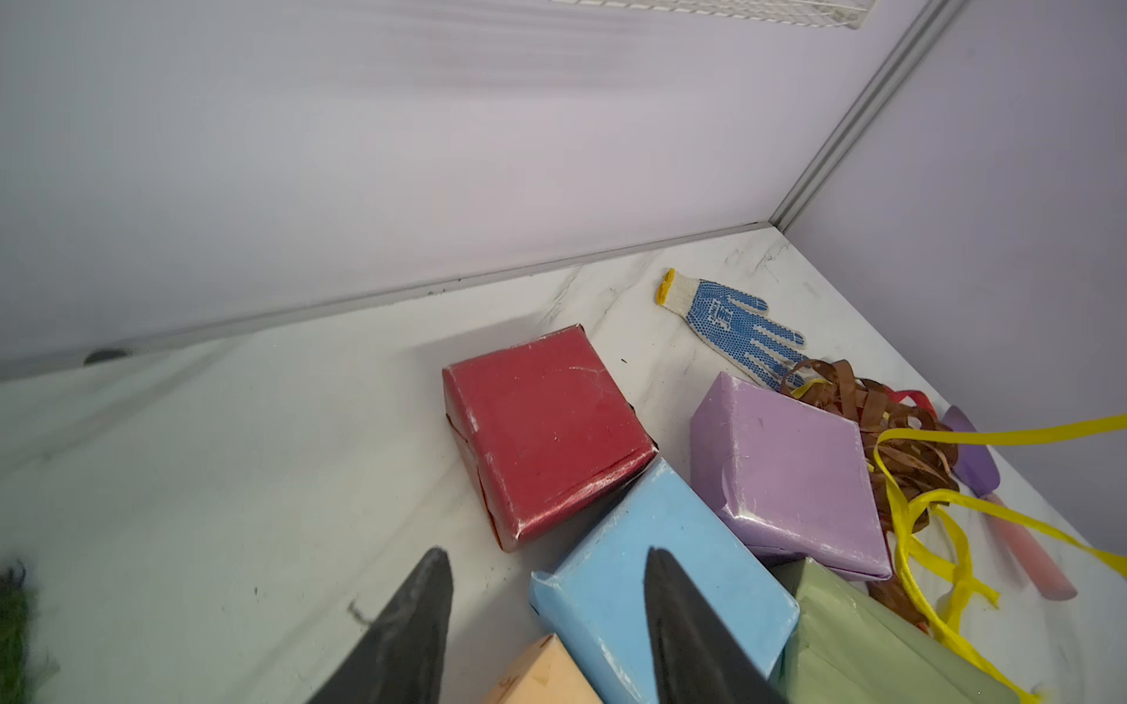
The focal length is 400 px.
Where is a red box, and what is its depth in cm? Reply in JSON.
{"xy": [549, 433], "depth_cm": 30.7}
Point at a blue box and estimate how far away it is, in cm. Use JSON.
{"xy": [589, 602], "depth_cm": 24.7}
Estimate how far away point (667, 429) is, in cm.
42.8
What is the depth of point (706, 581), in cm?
27.1
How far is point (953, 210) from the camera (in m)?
0.559
